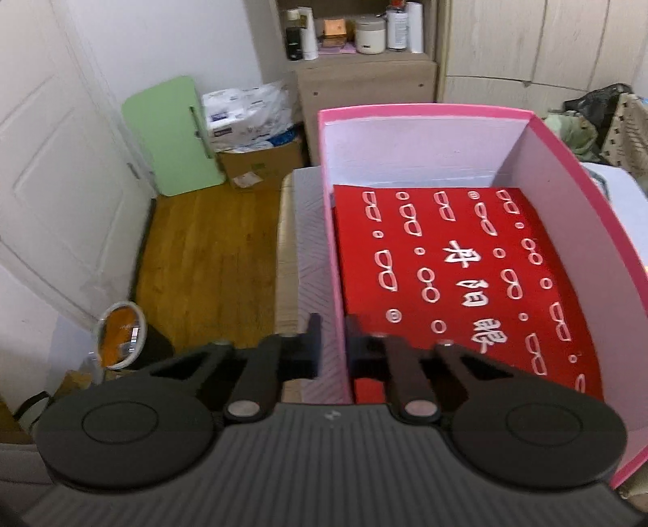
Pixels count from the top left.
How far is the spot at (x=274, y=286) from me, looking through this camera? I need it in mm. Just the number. 1077
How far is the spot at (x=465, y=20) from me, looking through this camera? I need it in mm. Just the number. 654
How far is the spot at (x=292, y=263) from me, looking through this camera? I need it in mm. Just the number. 277
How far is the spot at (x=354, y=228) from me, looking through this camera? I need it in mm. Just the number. 235
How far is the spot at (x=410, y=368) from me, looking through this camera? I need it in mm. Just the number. 75
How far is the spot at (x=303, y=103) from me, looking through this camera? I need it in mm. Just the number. 912
